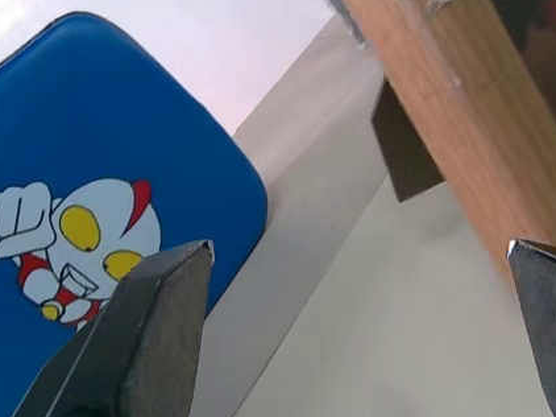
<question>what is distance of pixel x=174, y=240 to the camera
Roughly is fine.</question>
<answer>About 11 inches.</answer>
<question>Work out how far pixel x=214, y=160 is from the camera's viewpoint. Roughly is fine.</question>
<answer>It's 12 inches away.</answer>
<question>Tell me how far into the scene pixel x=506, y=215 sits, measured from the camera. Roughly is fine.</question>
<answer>It's 5 inches away.</answer>
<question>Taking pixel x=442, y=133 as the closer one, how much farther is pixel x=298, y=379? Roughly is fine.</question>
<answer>by 3 inches</answer>
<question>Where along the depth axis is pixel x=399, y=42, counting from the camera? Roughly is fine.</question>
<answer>Approximately 5 inches.</answer>
